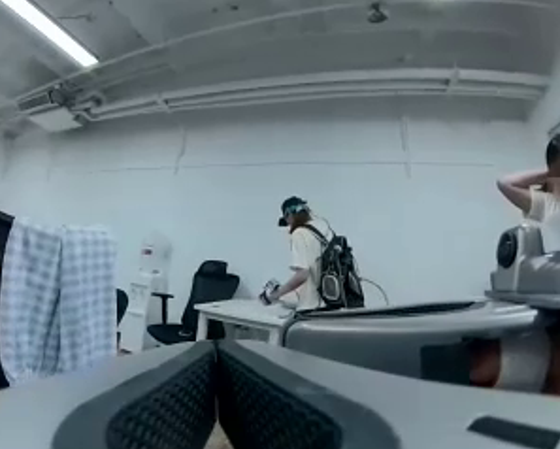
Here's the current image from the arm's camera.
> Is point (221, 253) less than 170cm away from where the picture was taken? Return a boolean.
false
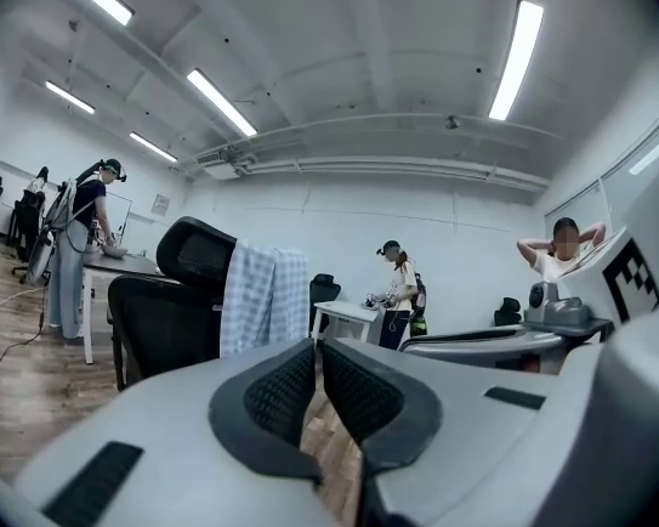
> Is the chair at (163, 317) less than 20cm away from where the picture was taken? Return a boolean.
false
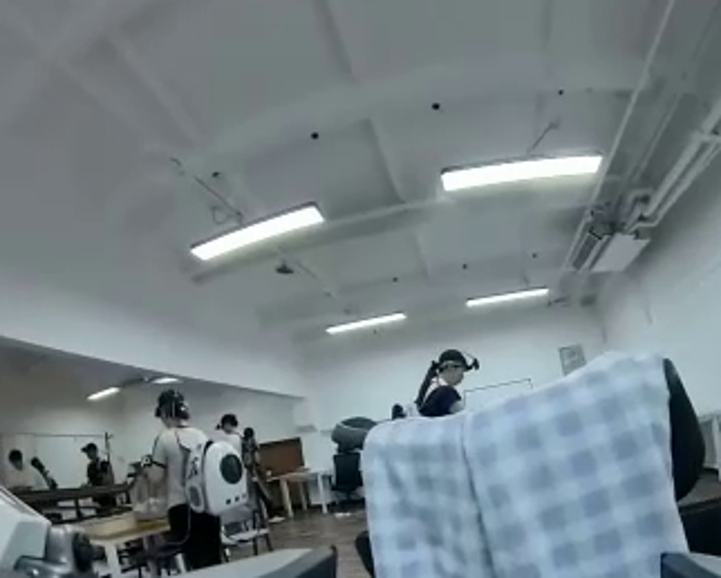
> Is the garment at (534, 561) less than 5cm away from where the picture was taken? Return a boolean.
false
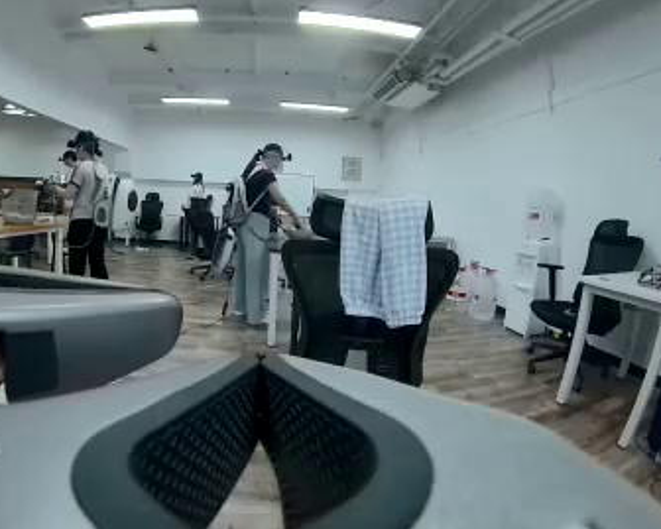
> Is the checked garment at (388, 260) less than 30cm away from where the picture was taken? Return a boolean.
false
